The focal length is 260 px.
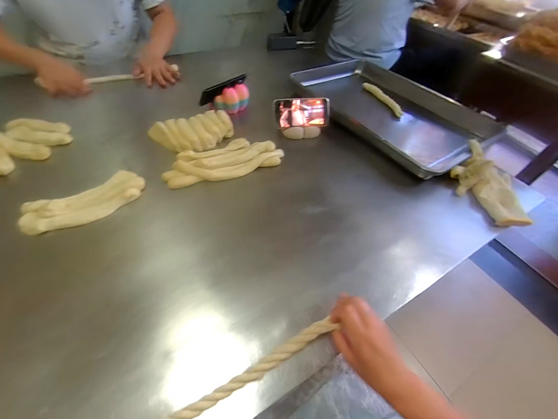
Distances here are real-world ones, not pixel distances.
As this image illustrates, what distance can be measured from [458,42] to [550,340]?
1.44 m

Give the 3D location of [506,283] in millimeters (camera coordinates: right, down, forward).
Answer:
(1163, 378, 1342)

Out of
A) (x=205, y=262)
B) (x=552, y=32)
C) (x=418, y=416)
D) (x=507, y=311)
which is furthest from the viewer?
(x=507, y=311)

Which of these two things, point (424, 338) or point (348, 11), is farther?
point (424, 338)

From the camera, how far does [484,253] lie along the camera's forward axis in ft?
4.61

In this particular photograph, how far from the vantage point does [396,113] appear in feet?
2.85

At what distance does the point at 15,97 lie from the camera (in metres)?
0.92

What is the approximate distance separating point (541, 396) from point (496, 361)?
0.21 meters

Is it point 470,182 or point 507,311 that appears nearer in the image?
point 470,182

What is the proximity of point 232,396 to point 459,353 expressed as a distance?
1.54 meters

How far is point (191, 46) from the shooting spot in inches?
59.24

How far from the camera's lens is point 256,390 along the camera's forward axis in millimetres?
363

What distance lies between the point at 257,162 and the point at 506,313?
1.38 metres

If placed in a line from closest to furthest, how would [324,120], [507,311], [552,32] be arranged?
[324,120] → [552,32] → [507,311]

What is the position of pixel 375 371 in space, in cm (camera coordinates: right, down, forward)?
(11.9, 20.0, 32.5)

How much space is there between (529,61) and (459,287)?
3.216ft

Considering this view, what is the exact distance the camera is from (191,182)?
57.9 cm

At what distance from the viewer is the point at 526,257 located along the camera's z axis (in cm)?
155.2

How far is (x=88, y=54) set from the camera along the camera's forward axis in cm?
97.7

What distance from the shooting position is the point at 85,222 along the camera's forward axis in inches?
19.56

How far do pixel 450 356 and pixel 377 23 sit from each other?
172.8 centimetres

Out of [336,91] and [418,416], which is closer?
[418,416]

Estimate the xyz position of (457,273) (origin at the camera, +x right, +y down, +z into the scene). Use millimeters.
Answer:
(876, 315, 1290)
